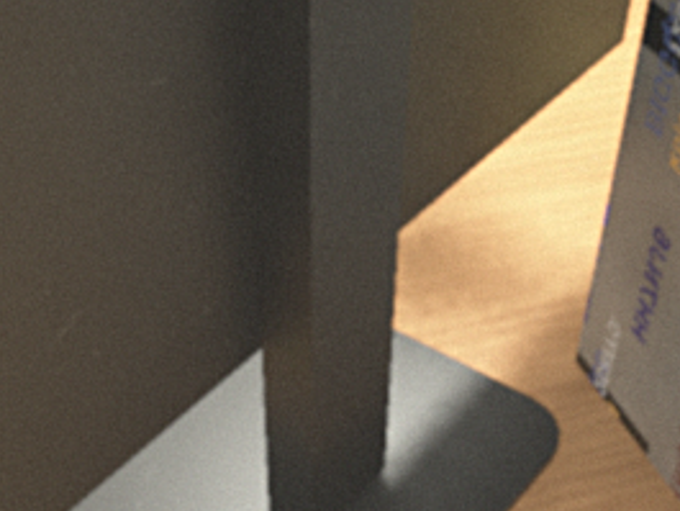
> What's the camera's distance to the spot at (342,368)? Report lengths in cm.
46.0 centimetres
> What's the camera's distance to the spot at (155,484)? Report lengths in cm.
52.8 centimetres
> What's the camera's distance to the spot at (573,412)? Report lengths in cm.
58.3 centimetres
> What's the camera's distance to the spot at (288,407)? Report lengths in cm.
46.1 centimetres
> What's the camera's distance to the spot at (396,227)? Report lengths in cm.
44.9 centimetres
> What's the camera's distance to the spot at (463,240)? Report lengths in cm.
68.9 centimetres
